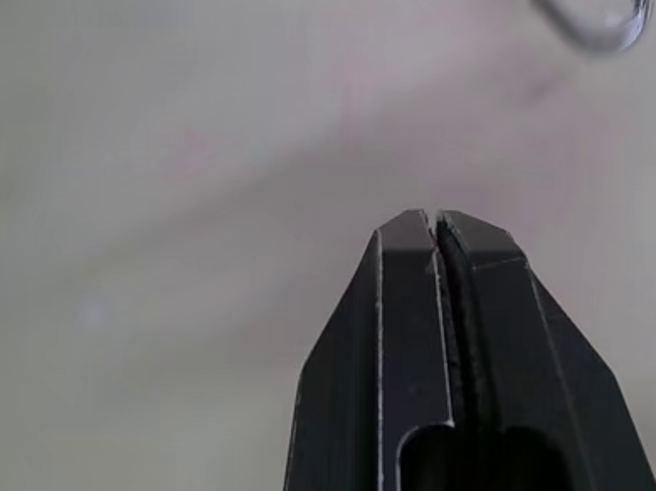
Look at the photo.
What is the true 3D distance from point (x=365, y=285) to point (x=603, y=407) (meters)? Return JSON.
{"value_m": 0.027}
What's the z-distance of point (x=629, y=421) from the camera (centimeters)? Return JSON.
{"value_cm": 6.1}
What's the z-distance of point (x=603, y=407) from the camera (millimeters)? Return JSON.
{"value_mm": 62}
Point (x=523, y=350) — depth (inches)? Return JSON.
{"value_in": 2.6}
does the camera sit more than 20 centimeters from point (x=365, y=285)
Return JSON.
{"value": false}
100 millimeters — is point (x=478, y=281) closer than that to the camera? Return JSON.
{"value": true}
